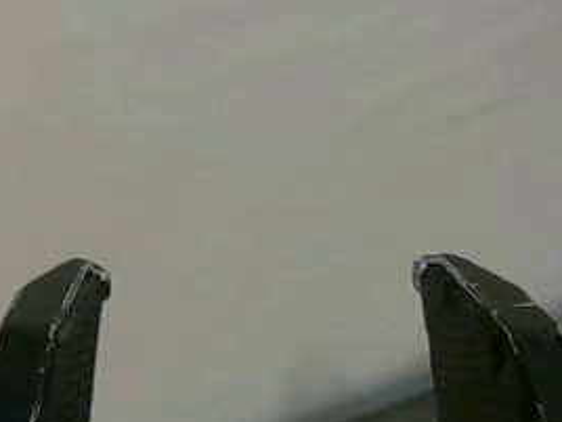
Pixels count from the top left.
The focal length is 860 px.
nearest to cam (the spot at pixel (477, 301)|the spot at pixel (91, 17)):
spot at pixel (477, 301)
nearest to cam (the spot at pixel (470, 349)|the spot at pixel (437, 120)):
spot at pixel (470, 349)
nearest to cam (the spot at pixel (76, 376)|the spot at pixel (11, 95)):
spot at pixel (76, 376)
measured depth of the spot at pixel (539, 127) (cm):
36.9
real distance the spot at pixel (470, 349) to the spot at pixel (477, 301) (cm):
0.6
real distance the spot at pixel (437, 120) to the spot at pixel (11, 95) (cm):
17.8
